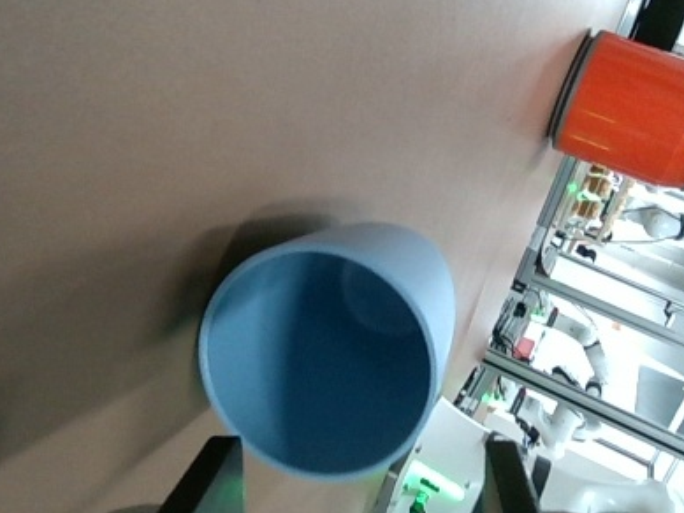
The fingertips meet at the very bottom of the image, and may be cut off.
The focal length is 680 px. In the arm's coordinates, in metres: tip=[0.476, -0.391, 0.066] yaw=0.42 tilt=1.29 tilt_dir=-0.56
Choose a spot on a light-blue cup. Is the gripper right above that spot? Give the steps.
Light-blue cup: at (324, 341)
Going straight down, the gripper lands at: (120, 368)
Error right in the image ≈ 0.055 m
Error up in the image ≈ -0.073 m (as if seen from straight overhead; perspective puts the point's pixel above the landing spot)
Image right, in the arm's axes = (cos(yaw), sin(yaw)) = (cos(0.42), sin(0.42)) = (0.913, 0.408)
Image up, in the arm's axes = (-sin(yaw), cos(yaw)) = (-0.408, 0.913)
Move = error right * image right + error up * image up = 0.055 * (0.913, 0.408) + (-0.073) * (-0.408, 0.913) = (0.080, -0.044) m
New position = tip + move = (0.476, -0.391) + (0.080, -0.044) = (0.556, -0.435) m
Length of the move = sqrt(0.080^2 + (-0.044)^2) = 0.091 m
Lined up (within 0.02 m)? 0.091 >= 0.02, so no
